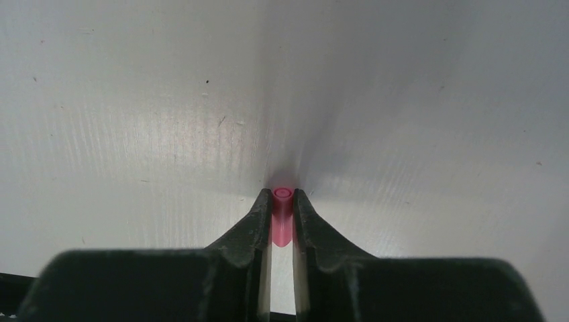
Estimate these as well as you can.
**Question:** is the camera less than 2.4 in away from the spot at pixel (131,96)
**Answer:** No.

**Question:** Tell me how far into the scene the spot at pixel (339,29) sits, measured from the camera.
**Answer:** Around 4 in.

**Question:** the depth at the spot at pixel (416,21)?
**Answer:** Around 4 in.

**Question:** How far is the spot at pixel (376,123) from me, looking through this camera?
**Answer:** Around 5 in.

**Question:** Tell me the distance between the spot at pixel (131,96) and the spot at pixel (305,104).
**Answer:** Around 3 in.

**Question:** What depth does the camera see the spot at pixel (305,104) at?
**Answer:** Around 5 in.

